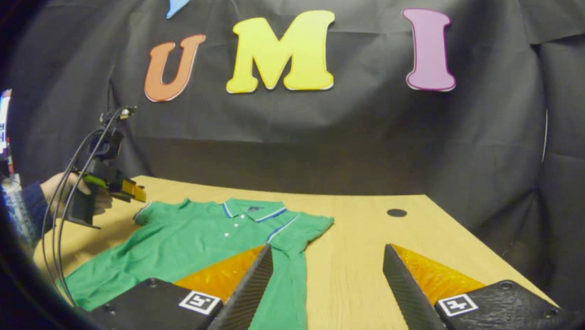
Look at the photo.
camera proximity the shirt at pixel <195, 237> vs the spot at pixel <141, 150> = shirt at pixel <195, 237>
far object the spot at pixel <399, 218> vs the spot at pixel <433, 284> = spot at pixel <399, 218>
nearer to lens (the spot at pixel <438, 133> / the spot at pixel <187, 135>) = spot at pixel <438, 133>
